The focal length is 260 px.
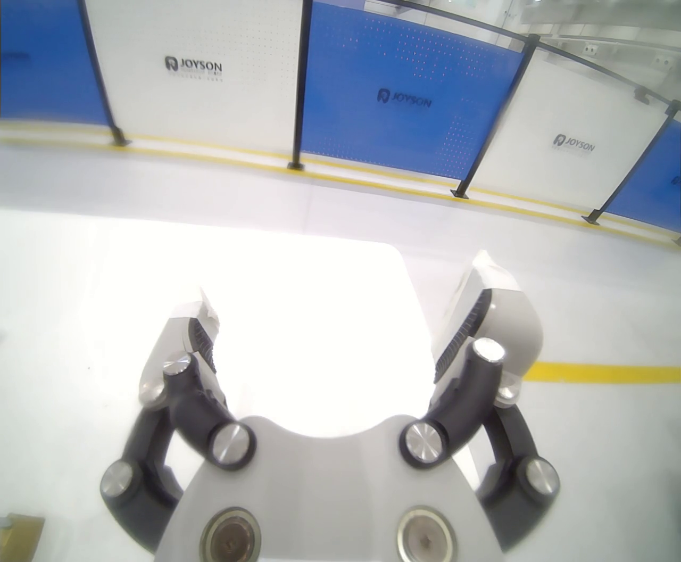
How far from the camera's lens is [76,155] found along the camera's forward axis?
5.500 feet

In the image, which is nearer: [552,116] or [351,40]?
[351,40]

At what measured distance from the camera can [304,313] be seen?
0.34 m

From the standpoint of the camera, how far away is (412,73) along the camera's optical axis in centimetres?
160.0

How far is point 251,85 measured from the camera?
1663 millimetres

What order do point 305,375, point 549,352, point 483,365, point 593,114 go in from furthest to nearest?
point 593,114 → point 549,352 → point 305,375 → point 483,365

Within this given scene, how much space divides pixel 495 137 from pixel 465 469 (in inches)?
88.55

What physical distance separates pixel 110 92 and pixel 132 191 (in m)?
0.87

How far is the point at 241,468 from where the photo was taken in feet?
0.18

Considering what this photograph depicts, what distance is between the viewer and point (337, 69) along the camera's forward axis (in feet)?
5.24

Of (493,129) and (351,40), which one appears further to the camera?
(493,129)

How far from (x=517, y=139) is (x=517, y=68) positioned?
0.48m

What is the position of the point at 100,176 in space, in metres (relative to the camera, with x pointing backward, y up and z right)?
(-1.553, 0.612, -1.527)

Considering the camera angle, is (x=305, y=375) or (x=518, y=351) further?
(x=305, y=375)

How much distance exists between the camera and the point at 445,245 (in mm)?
1621

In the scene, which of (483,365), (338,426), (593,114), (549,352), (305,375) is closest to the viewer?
(483,365)

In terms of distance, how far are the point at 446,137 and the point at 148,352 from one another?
2.17m

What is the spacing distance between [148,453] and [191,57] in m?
2.24

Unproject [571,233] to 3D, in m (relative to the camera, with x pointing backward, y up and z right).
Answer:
(-2.002, 0.312, 1.906)

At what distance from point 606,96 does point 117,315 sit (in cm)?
279.4

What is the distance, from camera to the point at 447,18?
55.39 inches

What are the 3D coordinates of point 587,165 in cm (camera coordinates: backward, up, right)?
(-191.5, 85.1, 199.4)

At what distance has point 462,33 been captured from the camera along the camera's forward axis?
57.10 inches
